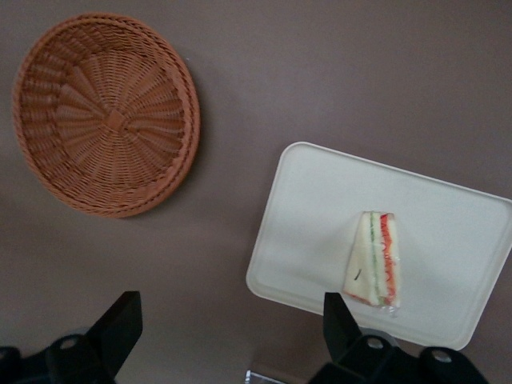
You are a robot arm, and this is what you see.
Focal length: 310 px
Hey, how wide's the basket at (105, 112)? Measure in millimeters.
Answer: Roughly 289 millimeters.
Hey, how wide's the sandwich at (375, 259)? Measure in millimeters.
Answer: Roughly 73 millimeters.
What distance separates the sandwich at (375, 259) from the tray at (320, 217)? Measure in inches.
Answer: Roughly 4.1 inches.
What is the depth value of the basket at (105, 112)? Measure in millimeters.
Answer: Roughly 492 millimeters.
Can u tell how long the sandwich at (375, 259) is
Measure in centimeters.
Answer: Roughly 14.0 centimeters.
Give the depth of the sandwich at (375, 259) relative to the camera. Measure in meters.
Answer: Roughly 0.457 meters.
